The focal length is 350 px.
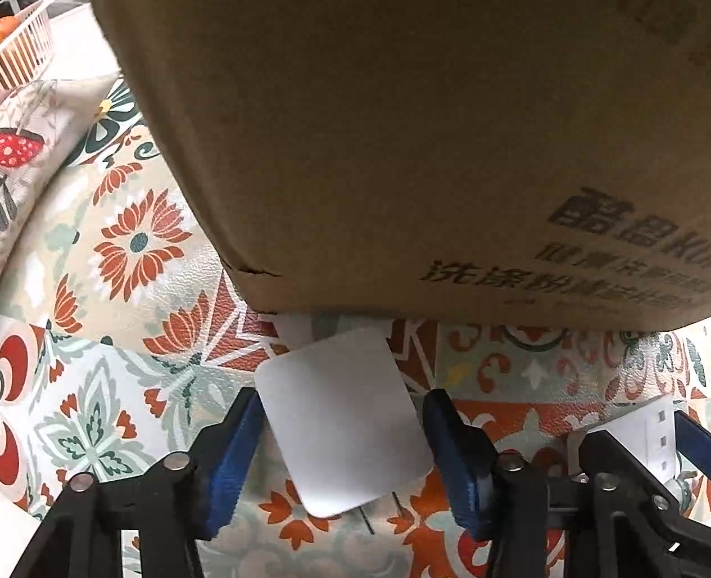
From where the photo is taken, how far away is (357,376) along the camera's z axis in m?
0.10

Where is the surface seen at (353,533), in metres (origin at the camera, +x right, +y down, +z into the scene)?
(0.000, 0.091, 0.105)

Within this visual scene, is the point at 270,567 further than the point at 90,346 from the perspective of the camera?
No

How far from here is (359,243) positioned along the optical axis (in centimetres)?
7.2

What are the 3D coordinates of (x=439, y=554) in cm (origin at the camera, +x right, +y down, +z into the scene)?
(3.5, 10.4, 10.4)

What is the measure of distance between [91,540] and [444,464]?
0.10 metres

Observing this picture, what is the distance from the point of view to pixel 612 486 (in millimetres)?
58

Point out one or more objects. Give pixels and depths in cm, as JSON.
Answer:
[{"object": "large brown cardboard box", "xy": [431, 112], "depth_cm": 3.7}, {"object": "plain white card", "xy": [344, 427], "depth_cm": 9.9}, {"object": "patterned tablecloth", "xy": [133, 354], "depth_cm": 12.0}]

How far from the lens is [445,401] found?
10.4 centimetres

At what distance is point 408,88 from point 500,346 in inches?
4.92

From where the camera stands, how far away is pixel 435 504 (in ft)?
0.37

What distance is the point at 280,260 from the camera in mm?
81

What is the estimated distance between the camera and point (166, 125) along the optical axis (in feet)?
0.13

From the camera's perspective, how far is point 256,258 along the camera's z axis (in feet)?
0.26

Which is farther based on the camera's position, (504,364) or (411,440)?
(504,364)

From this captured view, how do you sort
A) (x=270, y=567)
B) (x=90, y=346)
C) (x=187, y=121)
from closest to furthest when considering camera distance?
(x=187, y=121), (x=270, y=567), (x=90, y=346)

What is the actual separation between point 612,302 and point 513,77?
102mm

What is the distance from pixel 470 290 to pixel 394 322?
0.152 ft
